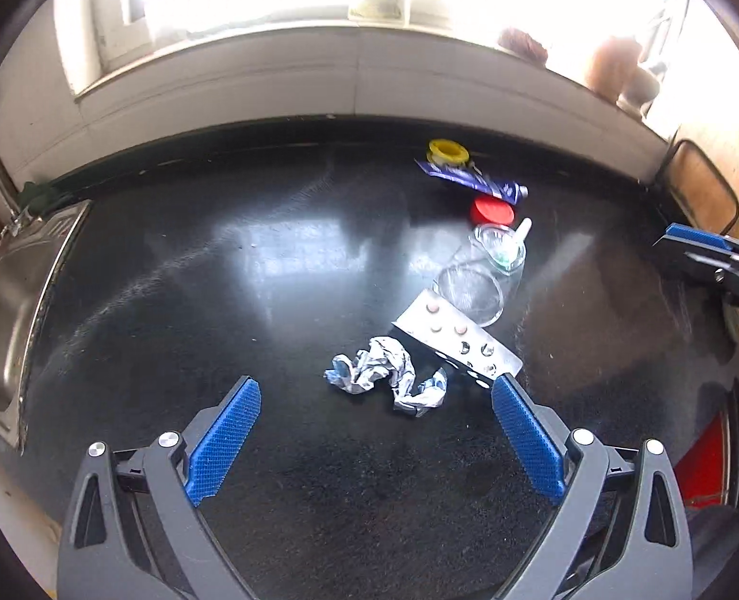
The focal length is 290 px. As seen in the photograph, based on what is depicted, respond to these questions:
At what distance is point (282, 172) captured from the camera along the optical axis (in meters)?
0.33

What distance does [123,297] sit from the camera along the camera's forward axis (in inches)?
8.92

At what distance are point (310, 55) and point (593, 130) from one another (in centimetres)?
47.7

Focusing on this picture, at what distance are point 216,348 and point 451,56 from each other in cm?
42.5

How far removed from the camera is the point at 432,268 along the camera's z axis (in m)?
0.27

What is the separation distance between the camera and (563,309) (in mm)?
264

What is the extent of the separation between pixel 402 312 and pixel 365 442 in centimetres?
11.1

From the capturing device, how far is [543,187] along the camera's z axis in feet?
1.24

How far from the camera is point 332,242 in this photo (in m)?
0.28

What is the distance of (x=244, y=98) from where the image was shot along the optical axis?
0.981 feet

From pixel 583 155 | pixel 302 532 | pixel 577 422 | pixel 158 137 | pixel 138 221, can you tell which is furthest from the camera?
pixel 583 155

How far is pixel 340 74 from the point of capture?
29.2cm

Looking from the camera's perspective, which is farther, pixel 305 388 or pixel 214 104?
pixel 214 104

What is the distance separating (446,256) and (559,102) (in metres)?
0.35

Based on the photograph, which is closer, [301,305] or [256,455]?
[256,455]

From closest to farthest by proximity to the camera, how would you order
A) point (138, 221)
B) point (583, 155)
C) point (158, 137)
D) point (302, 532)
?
point (302, 532) < point (138, 221) < point (158, 137) < point (583, 155)

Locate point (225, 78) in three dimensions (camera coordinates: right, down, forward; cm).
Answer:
(-18.8, -28.7, 26.5)

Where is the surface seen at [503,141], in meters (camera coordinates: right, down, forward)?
(0.208, -0.246, 0.373)

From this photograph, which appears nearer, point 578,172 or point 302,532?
point 302,532

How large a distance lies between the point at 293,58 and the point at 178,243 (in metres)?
0.26

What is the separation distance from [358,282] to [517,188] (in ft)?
0.77

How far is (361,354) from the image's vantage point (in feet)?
0.67

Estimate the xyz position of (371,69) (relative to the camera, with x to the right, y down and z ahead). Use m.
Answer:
(0.001, -0.293, 0.288)
